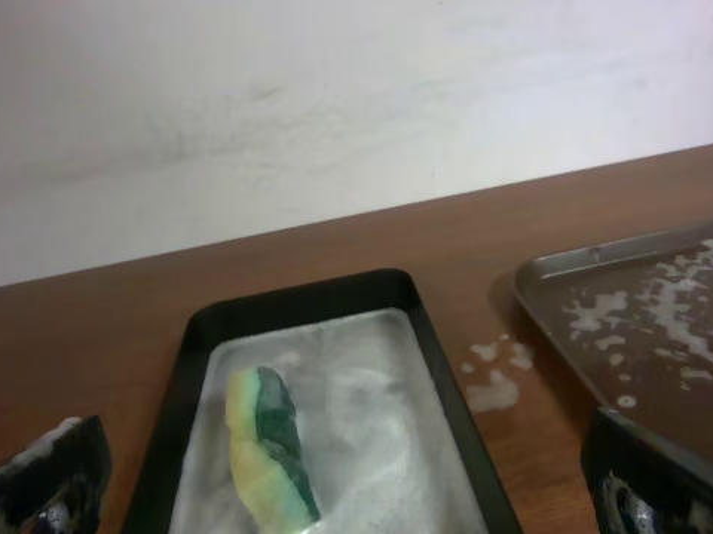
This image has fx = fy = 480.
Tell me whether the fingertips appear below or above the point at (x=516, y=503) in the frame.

above

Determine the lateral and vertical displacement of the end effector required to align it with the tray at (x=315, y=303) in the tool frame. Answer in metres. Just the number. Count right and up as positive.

(-0.029, -0.140)

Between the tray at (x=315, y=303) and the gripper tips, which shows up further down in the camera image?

the gripper tips

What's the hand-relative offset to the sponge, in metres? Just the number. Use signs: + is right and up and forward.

(-0.039, -0.127, 0.099)

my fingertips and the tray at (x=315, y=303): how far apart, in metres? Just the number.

0.326

